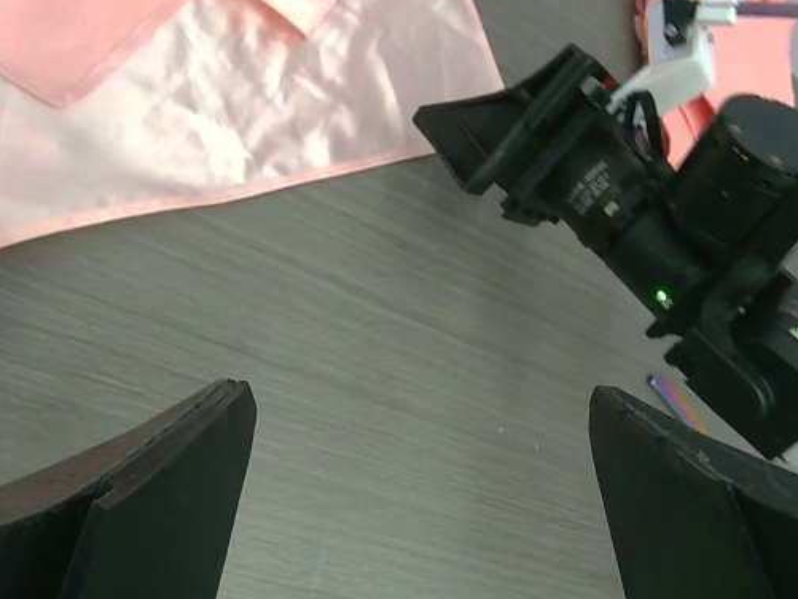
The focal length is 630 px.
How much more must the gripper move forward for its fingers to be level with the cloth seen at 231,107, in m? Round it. 0.28 metres
